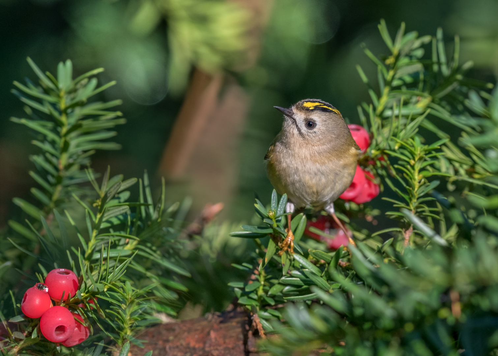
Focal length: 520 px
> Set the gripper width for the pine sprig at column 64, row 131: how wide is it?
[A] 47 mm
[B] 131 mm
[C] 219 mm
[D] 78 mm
A
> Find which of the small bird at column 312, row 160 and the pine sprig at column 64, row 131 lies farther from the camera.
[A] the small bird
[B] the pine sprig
A
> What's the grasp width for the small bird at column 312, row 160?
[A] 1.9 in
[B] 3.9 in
A
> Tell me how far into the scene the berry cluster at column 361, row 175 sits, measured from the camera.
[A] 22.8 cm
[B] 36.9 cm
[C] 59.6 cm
A
